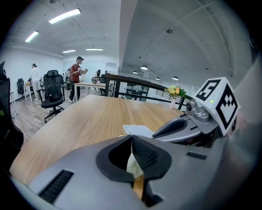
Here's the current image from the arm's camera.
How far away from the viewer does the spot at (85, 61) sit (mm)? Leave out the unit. 3673
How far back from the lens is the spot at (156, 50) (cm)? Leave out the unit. 286.3
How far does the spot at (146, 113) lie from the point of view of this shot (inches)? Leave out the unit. 18.0
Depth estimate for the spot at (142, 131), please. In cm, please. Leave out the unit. 18.9
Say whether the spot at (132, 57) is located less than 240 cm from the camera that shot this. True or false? False
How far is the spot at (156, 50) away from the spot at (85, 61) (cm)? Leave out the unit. 517.3
